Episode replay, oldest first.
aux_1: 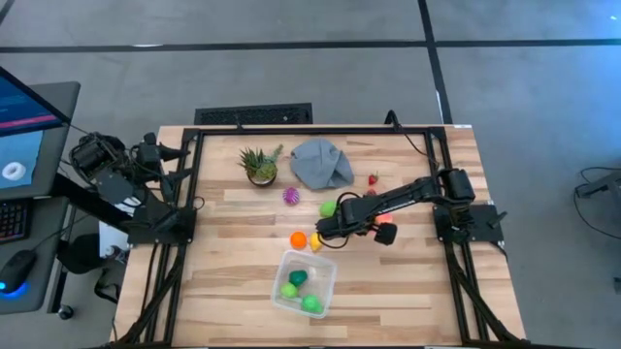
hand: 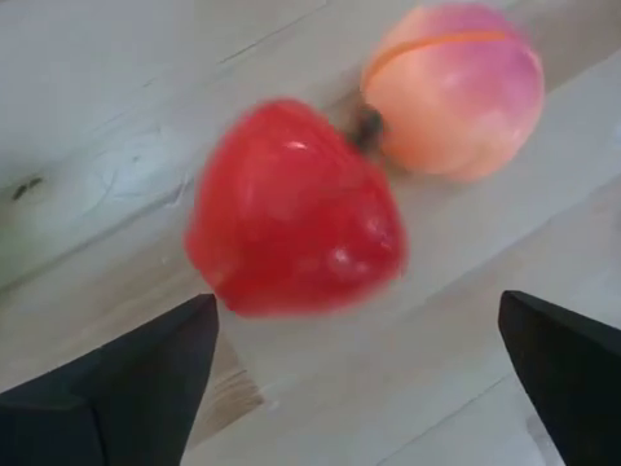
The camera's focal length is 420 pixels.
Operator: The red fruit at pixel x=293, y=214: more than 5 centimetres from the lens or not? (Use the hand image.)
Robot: yes
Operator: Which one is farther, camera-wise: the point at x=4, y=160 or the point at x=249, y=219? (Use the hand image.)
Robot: the point at x=4, y=160
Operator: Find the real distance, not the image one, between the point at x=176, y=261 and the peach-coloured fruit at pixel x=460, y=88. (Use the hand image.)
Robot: 10.4 centimetres
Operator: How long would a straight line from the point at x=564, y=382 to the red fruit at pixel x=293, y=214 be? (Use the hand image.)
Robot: 6.9 centimetres
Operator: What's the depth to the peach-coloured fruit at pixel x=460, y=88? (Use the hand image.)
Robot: 11.4 centimetres
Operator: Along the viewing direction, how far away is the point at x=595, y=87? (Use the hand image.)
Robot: 16.6 centimetres
